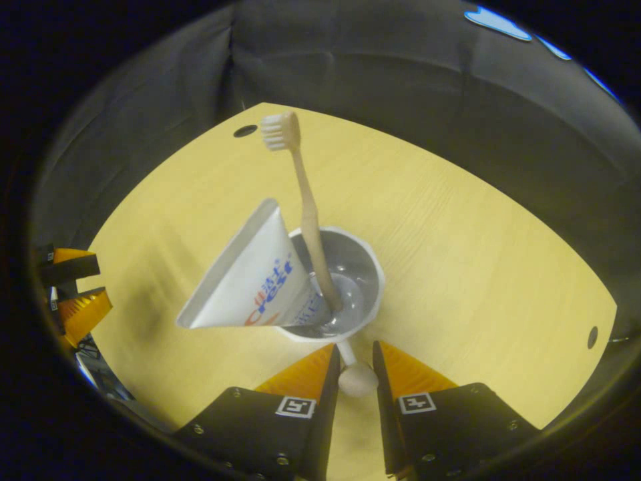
Q1. Work out how much farther the spot at (x=236, y=364) lies from the camera than the spot at (x=241, y=389) does. Measure in centimeters. Return JSON.
A1. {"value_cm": 12.5}

Q2. Estimate the extra distance from the camera to the spot at (x=359, y=147) compared with the spot at (x=335, y=372). Measure in centimeters. Return JSON.
A2. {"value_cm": 24.4}

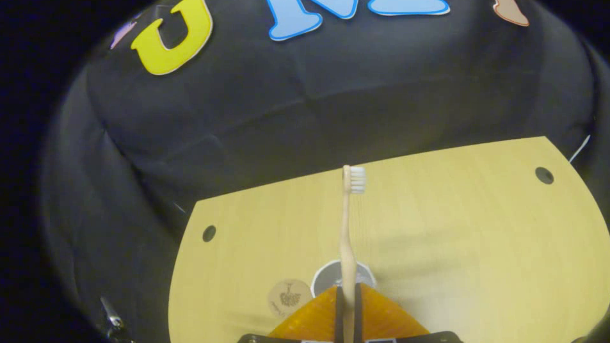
Q3. Work out how much farther the spot at (x=182, y=132) lies from the camera than the spot at (x=306, y=270) does. Measure in centimeters. Return JSON.
A3. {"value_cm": 20.6}

Q4. Estimate the extra distance from the camera to the coaster seen at (x=290, y=297) compared with the cup seen at (x=326, y=278). Measure in centimeters. Return JSON.
A4. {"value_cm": 6.4}

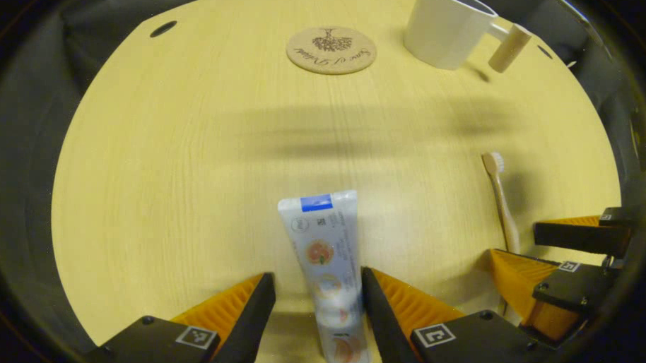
Q5. Work out how much farther the toothbrush seen at (x=501, y=197) lies from the camera than the spot at (x=358, y=345) does. Measure in centimeters. Return JSON.
A5. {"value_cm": 4.8}

Q6. Estimate the extra distance from the camera to the spot at (x=468, y=154) compared with the spot at (x=185, y=248). Measure in centimeters. Return JSON.
A6. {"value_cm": 2.7}

